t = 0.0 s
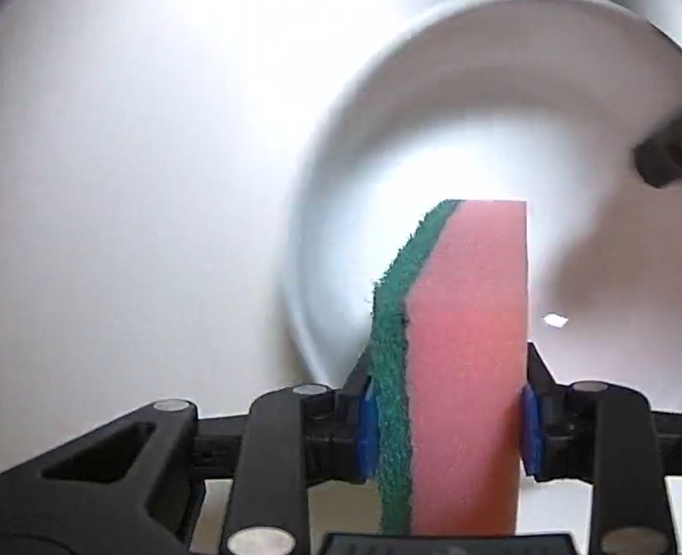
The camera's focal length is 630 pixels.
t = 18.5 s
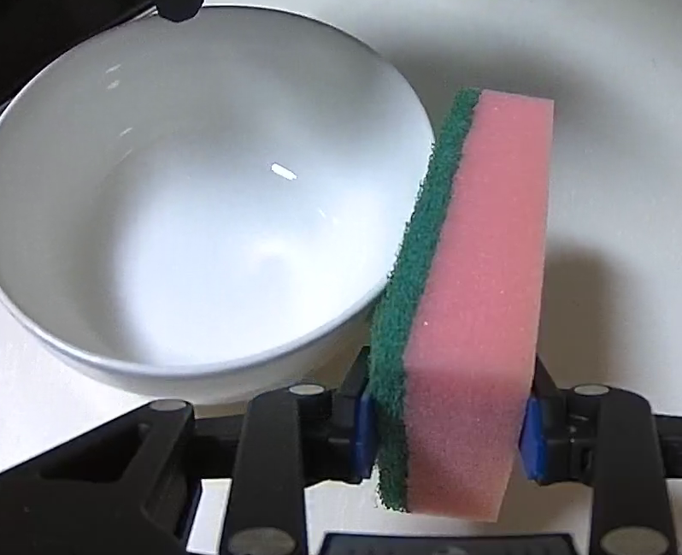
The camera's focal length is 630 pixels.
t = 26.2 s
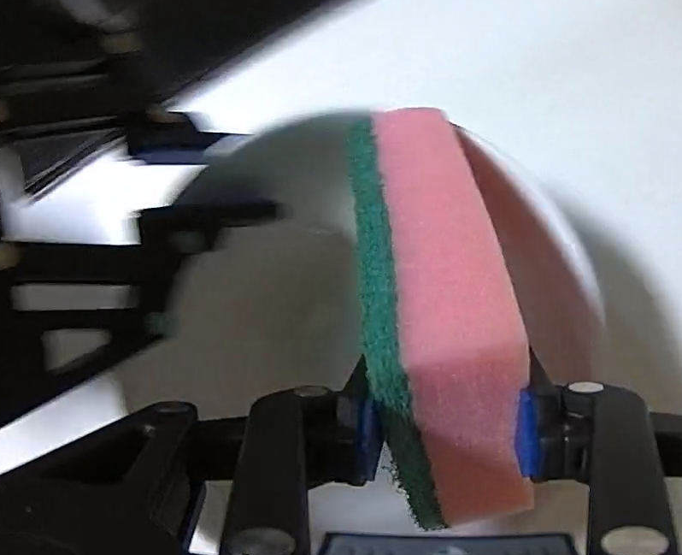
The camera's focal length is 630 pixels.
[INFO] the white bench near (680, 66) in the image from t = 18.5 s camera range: 14.0 inches
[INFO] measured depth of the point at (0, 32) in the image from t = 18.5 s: 13.5 inches
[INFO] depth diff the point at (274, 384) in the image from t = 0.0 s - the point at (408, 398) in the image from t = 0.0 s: 5.5 inches
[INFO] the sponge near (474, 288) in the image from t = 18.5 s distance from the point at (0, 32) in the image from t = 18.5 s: 14.4 inches
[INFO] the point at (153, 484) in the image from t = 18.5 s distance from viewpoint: 2.8 inches
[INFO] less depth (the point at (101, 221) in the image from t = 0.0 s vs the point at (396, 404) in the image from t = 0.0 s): the point at (396, 404) in the image from t = 0.0 s
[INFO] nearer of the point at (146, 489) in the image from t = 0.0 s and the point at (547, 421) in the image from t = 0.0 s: the point at (146, 489) in the image from t = 0.0 s
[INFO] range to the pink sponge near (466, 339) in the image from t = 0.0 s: 4.4 inches
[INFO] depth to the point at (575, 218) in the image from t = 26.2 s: 10.4 inches
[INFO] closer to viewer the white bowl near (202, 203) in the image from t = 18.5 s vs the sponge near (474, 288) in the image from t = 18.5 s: the sponge
